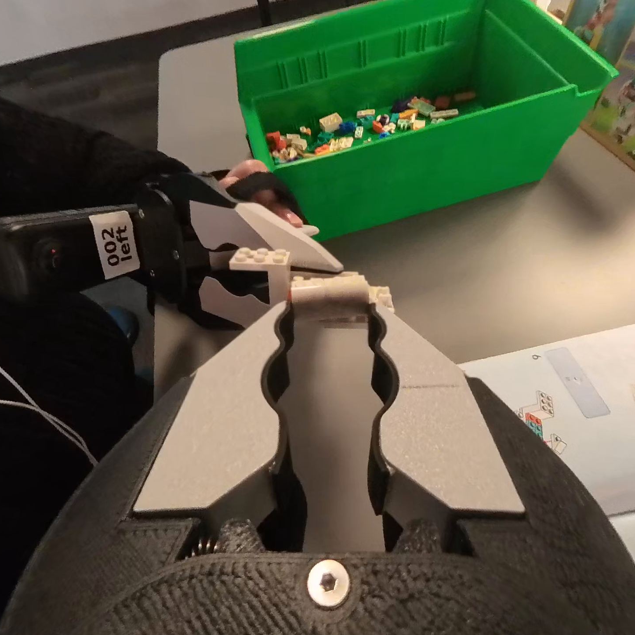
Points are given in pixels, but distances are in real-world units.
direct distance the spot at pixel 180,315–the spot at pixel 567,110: 0.378 meters
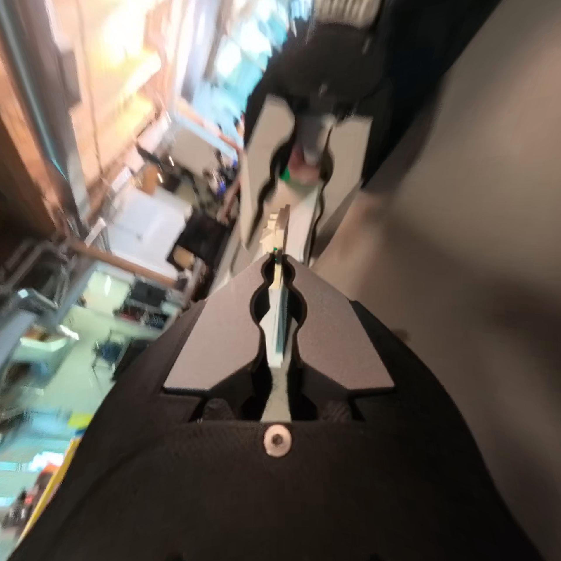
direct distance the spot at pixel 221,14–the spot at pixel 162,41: 1.323 meters
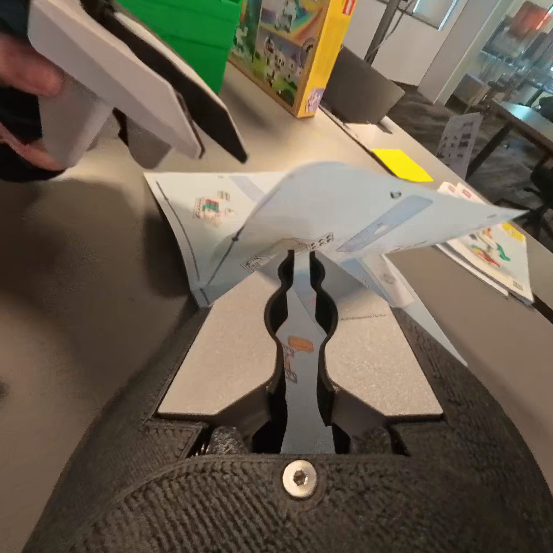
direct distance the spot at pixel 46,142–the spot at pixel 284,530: 0.167 meters
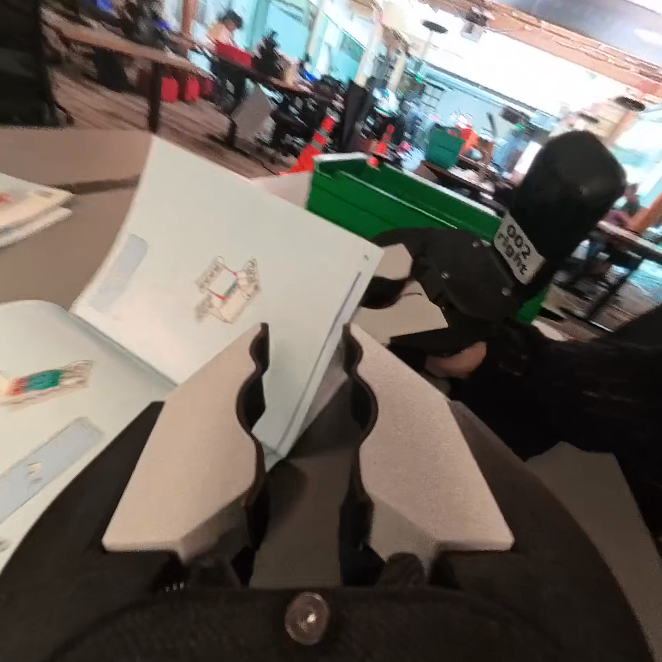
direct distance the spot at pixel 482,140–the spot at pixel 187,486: 5.525 meters
